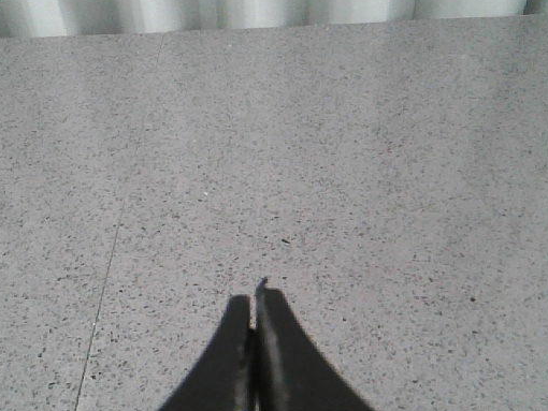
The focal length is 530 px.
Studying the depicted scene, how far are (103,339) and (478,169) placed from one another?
1.031ft

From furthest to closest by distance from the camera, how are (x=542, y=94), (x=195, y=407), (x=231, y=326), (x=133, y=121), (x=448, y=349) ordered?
(x=542, y=94) > (x=133, y=121) > (x=448, y=349) > (x=231, y=326) > (x=195, y=407)

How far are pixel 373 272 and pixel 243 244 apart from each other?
9.1 cm

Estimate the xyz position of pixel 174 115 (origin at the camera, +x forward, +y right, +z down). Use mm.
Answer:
(498, -95, -86)

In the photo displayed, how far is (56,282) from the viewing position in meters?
0.350

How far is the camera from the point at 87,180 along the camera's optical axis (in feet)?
1.402

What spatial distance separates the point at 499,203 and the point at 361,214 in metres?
0.104

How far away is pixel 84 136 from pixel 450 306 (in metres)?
0.335

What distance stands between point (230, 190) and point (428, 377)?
0.647 ft

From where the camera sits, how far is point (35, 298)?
34.1 cm

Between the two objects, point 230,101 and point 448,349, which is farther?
point 230,101

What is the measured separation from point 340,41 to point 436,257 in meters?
0.330

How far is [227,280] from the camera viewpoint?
0.352 m

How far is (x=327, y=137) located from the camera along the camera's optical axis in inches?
18.57

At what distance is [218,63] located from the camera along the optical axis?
572 mm

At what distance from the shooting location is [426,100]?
20.32 inches

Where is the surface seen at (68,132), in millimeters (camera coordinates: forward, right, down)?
(477, -189, -67)

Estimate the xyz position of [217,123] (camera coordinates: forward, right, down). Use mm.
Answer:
(487, -52, -76)

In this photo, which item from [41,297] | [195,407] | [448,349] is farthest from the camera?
[41,297]

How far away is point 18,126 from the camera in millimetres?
485

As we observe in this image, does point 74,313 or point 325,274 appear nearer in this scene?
point 74,313

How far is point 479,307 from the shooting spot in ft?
1.115

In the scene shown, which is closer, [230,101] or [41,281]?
[41,281]
